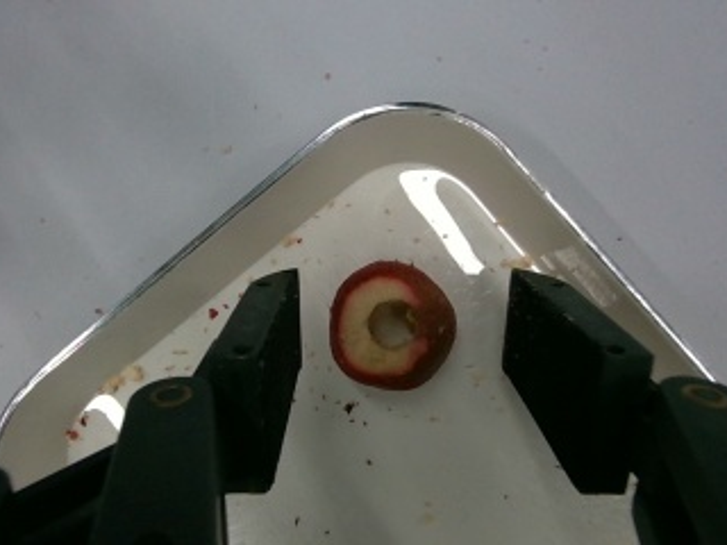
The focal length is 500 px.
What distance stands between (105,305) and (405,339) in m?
0.09

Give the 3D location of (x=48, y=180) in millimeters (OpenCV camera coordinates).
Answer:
(-93, -27, 144)

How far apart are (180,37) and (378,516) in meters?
0.14

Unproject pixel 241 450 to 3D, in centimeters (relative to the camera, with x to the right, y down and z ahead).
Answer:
(-1.8, 2.6, 7.1)

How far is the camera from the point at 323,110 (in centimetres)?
13.5

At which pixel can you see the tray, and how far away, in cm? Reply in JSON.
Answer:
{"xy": [221, 244], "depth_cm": 12.0}

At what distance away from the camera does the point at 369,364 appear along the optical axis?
0.349 ft

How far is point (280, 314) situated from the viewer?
0.277 feet

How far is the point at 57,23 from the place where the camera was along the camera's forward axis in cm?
14.9

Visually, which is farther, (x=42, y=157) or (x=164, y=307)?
(x=42, y=157)

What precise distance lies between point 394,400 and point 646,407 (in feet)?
0.21

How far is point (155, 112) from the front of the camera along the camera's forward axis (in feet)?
0.47

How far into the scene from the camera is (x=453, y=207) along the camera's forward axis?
0.13m

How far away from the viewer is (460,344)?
122mm

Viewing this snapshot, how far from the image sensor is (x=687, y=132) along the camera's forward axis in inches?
4.82

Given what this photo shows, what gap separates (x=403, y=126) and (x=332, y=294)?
45mm
